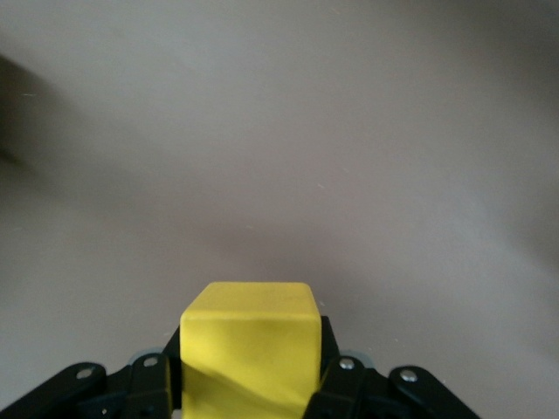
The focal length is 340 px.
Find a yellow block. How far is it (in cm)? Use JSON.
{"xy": [251, 333], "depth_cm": 12.0}
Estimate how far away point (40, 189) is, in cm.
38.5
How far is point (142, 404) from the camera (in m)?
0.089
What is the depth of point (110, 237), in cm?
39.7
